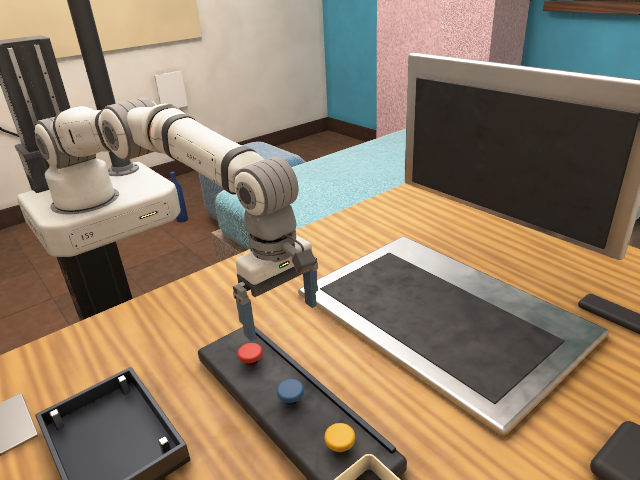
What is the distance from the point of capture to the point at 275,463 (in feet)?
2.434

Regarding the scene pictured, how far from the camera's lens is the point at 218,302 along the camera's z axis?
3.621ft

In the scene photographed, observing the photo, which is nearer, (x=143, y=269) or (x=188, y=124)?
(x=188, y=124)

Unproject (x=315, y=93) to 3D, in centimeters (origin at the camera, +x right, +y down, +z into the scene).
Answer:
(-4.0, -129.9, 441.2)

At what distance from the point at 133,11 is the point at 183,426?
3144mm

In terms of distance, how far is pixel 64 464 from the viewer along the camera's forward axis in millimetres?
748

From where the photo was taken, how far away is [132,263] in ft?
8.908

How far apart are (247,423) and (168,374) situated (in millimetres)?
200

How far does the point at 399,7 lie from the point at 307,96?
150.1 cm

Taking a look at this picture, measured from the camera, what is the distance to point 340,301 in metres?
1.047

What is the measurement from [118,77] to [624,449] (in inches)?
135.78

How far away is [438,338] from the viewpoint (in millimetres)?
930

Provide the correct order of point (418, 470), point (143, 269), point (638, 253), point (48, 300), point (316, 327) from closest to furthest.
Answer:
point (418, 470), point (316, 327), point (638, 253), point (48, 300), point (143, 269)

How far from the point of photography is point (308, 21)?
4.105m

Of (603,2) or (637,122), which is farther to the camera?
(603,2)

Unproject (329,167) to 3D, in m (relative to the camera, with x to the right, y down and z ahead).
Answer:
(0.049, -0.371, 2.545)

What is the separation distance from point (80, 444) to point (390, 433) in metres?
0.485

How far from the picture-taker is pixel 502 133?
940 millimetres

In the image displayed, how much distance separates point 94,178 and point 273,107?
3.108 meters

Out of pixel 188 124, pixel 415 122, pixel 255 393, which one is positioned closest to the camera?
pixel 188 124

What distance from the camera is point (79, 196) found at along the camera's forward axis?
3.963ft

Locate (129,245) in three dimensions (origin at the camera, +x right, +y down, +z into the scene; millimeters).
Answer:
(-1109, 32, 2895)
